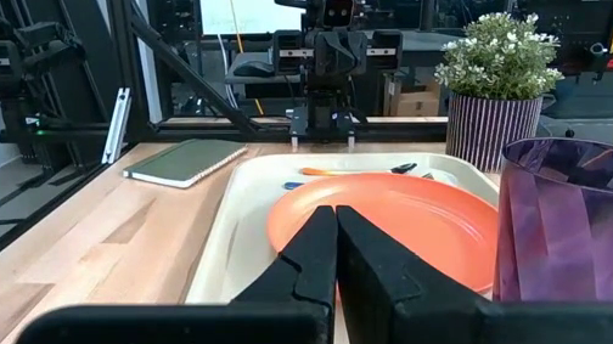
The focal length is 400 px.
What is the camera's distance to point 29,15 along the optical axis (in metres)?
2.179

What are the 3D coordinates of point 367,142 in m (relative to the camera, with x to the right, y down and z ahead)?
(0.115, -0.056, 0.741)

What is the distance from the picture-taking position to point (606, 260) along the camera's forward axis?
0.206 m

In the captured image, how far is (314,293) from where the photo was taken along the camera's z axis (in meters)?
0.061

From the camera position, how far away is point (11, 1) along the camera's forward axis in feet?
7.027

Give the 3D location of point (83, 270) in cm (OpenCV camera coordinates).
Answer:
(-22.2, 9.8, 39.1)

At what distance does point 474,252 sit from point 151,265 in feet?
1.064

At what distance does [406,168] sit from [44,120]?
711mm

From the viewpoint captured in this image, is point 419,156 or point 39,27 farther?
point 39,27

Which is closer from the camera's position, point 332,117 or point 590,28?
point 332,117

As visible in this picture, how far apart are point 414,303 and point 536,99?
0.618 meters

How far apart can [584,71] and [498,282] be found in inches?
93.34

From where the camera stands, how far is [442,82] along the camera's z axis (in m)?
0.616

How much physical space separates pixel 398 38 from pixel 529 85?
0.197 meters

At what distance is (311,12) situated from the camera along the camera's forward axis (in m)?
0.584

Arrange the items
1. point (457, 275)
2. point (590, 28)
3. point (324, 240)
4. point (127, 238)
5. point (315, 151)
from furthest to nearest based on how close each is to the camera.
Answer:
point (590, 28) → point (315, 151) → point (127, 238) → point (457, 275) → point (324, 240)

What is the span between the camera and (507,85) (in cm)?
56.0

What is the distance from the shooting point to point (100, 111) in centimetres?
269.2

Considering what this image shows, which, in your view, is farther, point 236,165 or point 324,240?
point 236,165

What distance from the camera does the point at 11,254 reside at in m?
0.414

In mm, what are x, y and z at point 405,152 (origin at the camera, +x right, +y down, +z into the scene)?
(176, -36, 705)

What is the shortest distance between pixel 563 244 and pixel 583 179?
7.3cm

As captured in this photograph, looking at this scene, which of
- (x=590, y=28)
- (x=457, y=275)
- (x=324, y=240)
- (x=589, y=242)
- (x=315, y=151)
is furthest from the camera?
(x=590, y=28)
